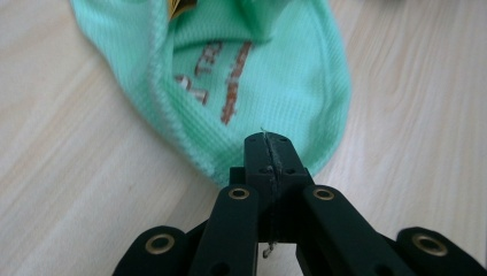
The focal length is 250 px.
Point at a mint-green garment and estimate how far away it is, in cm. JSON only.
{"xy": [232, 71], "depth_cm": 14.0}
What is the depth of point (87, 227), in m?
0.106
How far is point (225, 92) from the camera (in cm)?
13.5
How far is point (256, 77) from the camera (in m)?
0.143
